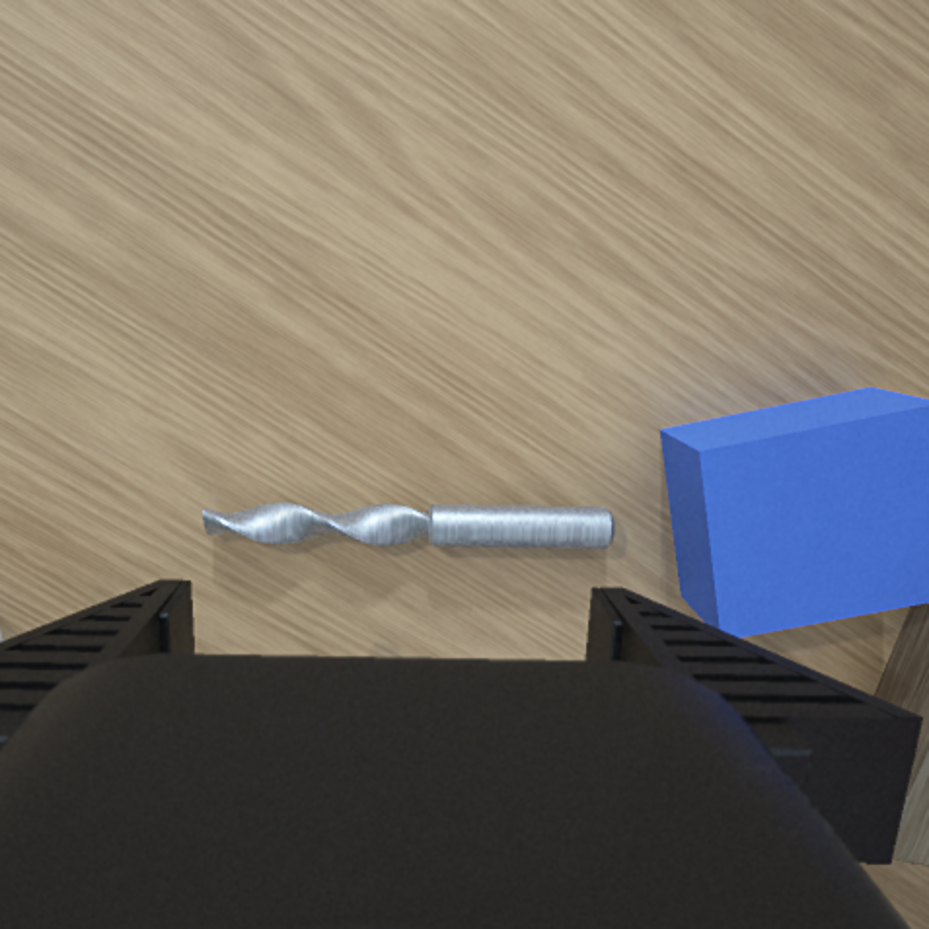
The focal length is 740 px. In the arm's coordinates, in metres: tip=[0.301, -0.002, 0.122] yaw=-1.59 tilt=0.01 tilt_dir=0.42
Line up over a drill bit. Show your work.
Drill bit: at (417, 524)
Spot straight below the gripper: (392, 537)
Gap right in the picture ≈ 0.007 m
Gap up in the picture ≈ 0.004 m
Picture right, in the arm's axes = (cos(yaw), sin(yaw)) = (cos(-1.59), sin(-1.59)) = (-0.019, -1.000)
Picture up, in the arm's axes = (-sin(yaw), cos(yaw)) = (1.000, -0.019)
Move = gap right × picture right + gap up × picture up = 0.007 × (-0.019, -1.000) + 0.004 × (1.000, -0.019) = (0.004, -0.007) m
New position = tip + move = (0.301, -0.002) + (0.004, -0.007) = (0.305, -0.009) m
Length of the move = √(0.004² + (-0.007)²) = 0.008 m
Lined up already (within 0.02 m)? 0.008 < 0.02, so yes
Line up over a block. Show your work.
Block: at (811, 511)
Spot straight below the gripper: (392, 537)
Gap right in the picture ≈ 0.092 m
Gap up in the picture ≈ 0.014 m
Picture right, in the arm's axes = (cos(yaw), sin(yaw)) = (cos(-1.59), sin(-1.59)) = (-0.019, -1.000)
Picture up, in the arm's axes = (-sin(yaw), cos(yaw)) = (1.000, -0.019)
Move = gap right × picture right + gap up × picture up = 0.092 × (-0.019, -1.000) + 0.014 × (1.000, -0.019) = (0.012, -0.092) m
New position = tip + move = (0.301, -0.002) + (0.012, -0.092) = (0.313, -0.094) m
Length of the move = √(0.012² + (-0.092)²) = 0.093 m
Lined up already (within 0.02 m)? 0.093 ≥ 0.02, so no
